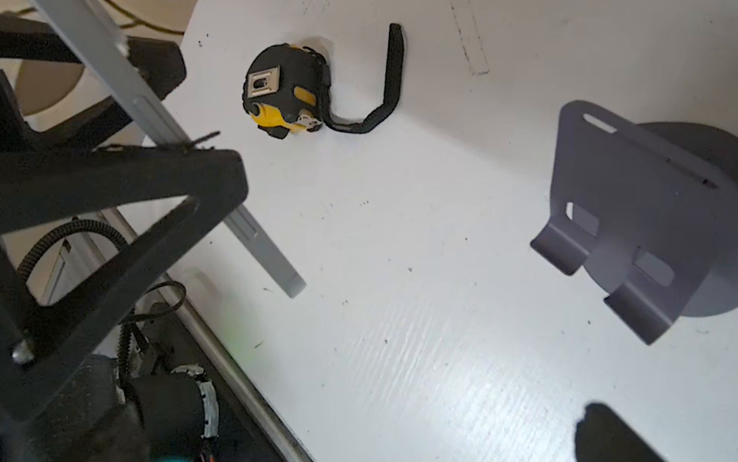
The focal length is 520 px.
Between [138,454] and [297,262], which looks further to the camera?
[297,262]

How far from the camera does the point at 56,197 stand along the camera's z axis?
0.368ft

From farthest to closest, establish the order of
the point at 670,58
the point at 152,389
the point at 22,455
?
1. the point at 152,389
2. the point at 22,455
3. the point at 670,58

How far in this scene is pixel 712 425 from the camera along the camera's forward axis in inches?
9.24

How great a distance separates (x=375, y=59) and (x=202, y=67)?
8.51 inches

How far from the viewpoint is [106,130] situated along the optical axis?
7.55 inches

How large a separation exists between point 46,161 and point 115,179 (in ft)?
0.048

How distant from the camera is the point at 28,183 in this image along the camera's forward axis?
0.107 meters

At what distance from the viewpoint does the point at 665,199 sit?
0.536 feet

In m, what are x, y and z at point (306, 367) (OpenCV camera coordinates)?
(-0.043, 0.084, 0.373)

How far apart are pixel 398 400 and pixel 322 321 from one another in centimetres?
7.2

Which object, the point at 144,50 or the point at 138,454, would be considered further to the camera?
the point at 144,50

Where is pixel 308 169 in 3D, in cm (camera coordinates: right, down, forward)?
(-4.6, -4.5, 38.7)

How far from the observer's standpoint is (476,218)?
11.88 inches

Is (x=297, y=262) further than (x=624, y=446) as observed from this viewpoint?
Yes

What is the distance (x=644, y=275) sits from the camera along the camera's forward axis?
0.663 feet

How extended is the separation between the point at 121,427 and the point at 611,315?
0.745 ft

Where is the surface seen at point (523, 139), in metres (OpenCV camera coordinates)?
(0.087, -0.050, 0.287)

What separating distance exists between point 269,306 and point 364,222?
10.4 centimetres

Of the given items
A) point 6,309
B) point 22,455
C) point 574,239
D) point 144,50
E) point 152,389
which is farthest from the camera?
point 152,389

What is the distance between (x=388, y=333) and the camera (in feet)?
1.093

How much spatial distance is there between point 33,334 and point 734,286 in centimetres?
25.7

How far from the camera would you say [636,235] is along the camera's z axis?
0.620ft
